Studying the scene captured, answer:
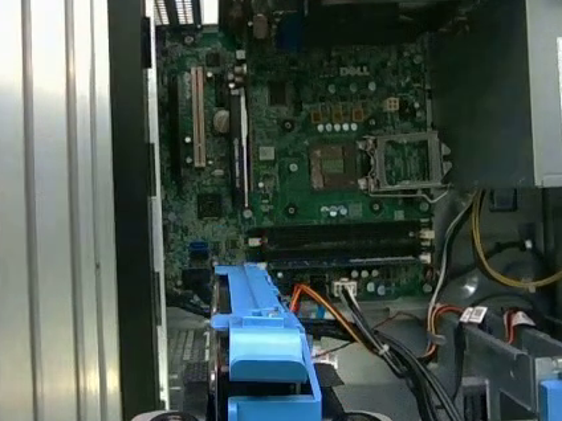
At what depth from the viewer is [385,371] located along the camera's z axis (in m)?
0.493

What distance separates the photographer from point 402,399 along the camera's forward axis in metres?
0.494

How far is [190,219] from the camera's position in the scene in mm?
454

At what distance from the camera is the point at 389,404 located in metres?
0.493

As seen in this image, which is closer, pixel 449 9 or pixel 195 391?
pixel 195 391

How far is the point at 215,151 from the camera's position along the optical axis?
0.454 m

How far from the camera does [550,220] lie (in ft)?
1.622

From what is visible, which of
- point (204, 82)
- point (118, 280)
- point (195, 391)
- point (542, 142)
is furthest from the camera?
point (204, 82)

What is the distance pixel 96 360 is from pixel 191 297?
0.403 ft

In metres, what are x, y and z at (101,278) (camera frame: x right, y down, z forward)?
(-0.163, 0.062, 0.466)

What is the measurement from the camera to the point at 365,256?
467mm

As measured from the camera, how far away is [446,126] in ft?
1.518

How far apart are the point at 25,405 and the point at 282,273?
26.3 cm

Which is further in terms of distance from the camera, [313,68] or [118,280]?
[313,68]

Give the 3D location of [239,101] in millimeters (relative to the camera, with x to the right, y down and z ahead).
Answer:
(-32, -82, 391)

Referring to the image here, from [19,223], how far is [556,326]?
464 mm

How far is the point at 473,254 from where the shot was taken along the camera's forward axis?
465 millimetres

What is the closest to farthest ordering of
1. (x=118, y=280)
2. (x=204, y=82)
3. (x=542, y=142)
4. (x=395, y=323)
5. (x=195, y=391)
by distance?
(x=195, y=391)
(x=118, y=280)
(x=542, y=142)
(x=204, y=82)
(x=395, y=323)

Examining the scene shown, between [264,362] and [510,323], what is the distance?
36.1 cm

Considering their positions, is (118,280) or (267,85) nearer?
(118,280)

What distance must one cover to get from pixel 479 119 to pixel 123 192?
268mm

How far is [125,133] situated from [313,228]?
213mm

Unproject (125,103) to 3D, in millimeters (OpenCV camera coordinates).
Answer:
(-90, -62, 294)
